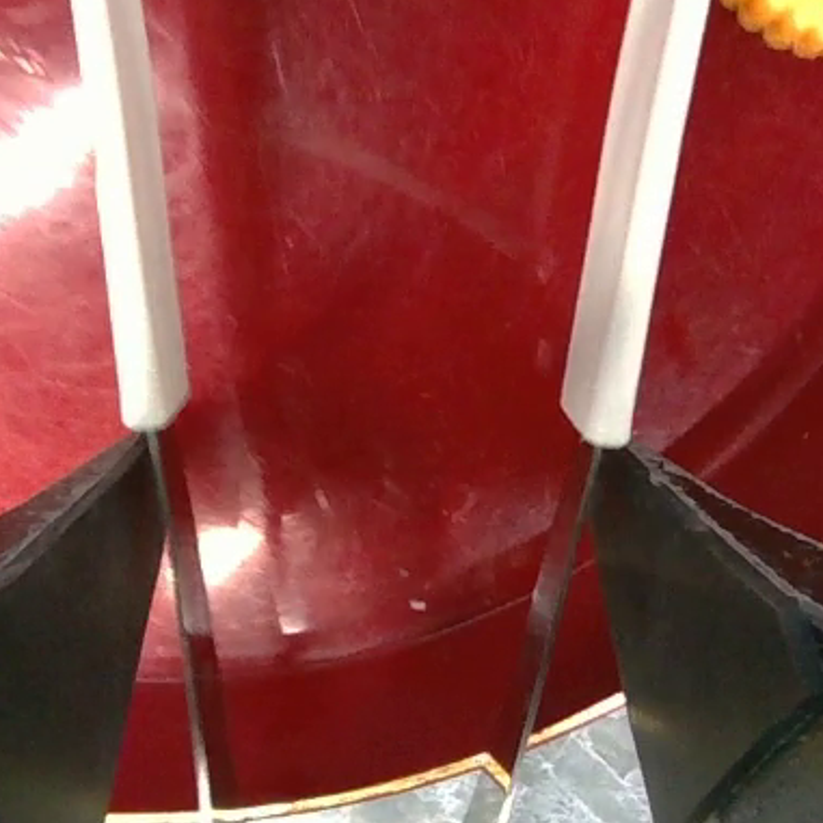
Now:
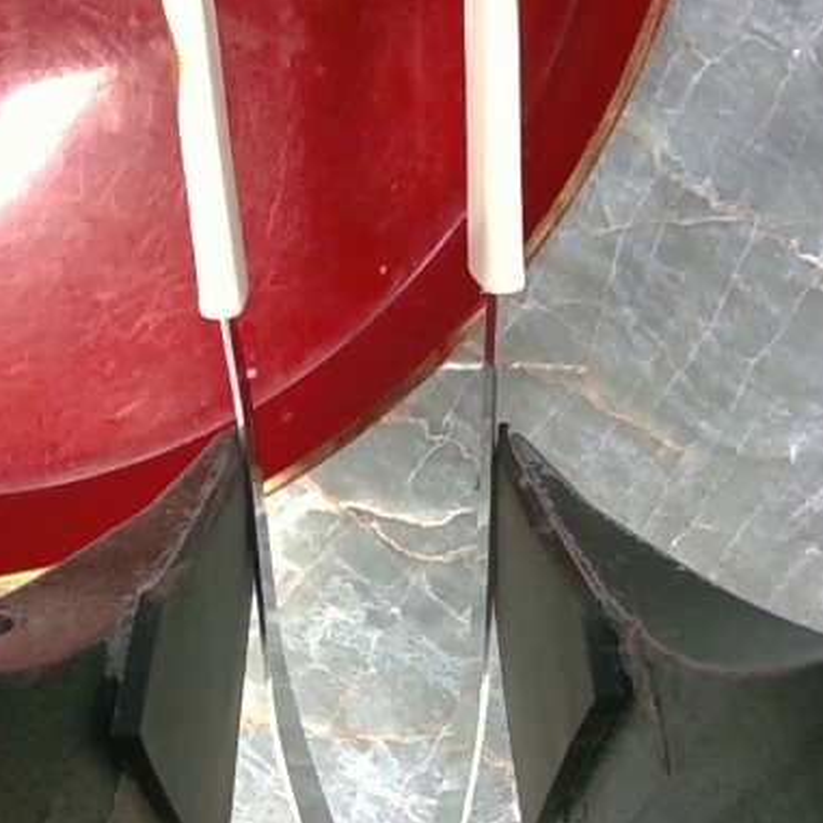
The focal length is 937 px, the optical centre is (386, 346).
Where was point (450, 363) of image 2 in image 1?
hidden
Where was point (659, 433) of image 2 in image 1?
out of view
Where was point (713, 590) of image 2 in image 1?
on the gripper
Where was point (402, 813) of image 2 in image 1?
out of view
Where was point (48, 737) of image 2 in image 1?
on the gripper
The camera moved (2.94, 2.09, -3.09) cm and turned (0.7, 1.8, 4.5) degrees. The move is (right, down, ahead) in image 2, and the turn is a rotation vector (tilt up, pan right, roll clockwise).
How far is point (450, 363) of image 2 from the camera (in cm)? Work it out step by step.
Match in image 1: hidden, so can't triangulate
Depth by eye: about 19.4 cm
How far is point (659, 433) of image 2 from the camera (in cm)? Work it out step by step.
Match in image 1: out of view, so can't triangulate
Depth by eye: about 19.9 cm
